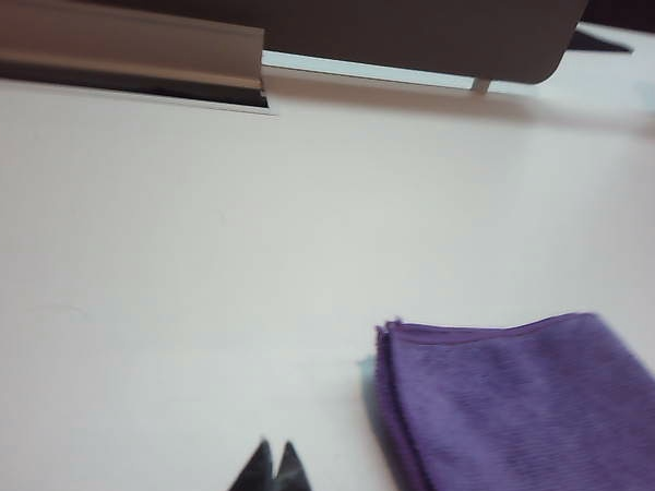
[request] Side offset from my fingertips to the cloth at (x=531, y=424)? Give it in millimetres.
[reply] It's 109 millimetres to the right.
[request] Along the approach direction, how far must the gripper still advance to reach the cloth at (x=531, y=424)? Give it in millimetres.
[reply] The cloth at (x=531, y=424) is 110 millimetres ahead.
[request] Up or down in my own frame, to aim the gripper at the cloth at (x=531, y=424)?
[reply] Move down.
